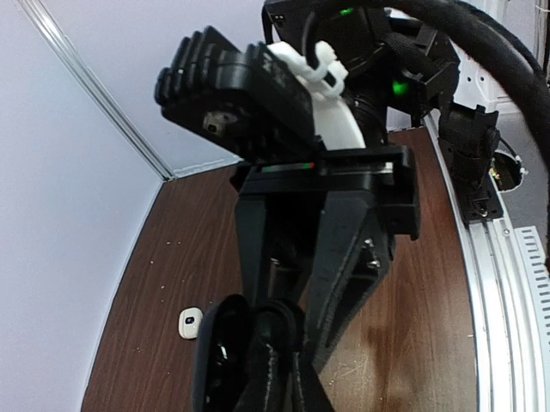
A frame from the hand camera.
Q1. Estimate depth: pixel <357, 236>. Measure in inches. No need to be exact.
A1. The camera is 4in from pixel <357, 236>.

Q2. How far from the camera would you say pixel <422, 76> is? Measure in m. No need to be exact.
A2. Somewhere near 0.17m.

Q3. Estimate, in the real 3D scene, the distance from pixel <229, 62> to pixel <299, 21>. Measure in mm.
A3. They're about 96mm apart.

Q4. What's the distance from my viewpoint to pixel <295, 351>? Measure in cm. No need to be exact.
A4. Depth: 10cm.

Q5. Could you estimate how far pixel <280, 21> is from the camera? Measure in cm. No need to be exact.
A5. That's 14cm.

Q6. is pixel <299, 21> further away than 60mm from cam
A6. Yes

